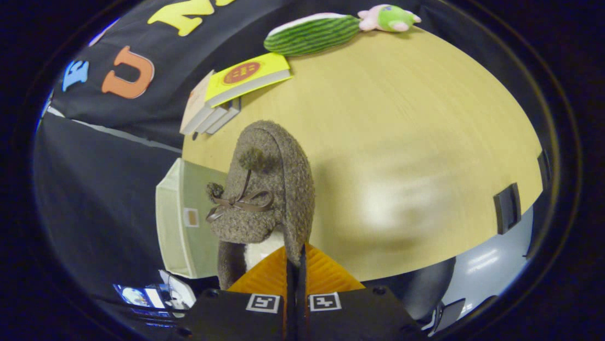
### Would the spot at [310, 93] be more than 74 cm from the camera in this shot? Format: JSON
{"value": false}

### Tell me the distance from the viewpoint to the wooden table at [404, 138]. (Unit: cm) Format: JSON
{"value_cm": 27.5}

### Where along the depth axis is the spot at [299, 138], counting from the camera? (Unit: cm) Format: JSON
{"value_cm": 38.9}

